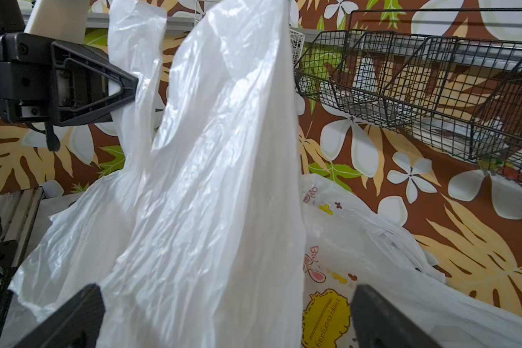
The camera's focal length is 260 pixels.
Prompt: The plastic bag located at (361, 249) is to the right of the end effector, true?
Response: yes

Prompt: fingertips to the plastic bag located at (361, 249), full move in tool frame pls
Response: right 20.7 cm; down 21.6 cm; forward 23.3 cm

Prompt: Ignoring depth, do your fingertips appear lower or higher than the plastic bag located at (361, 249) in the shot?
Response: lower

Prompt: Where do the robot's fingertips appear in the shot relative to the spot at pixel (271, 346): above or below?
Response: above

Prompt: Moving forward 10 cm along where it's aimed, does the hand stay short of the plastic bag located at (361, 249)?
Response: yes

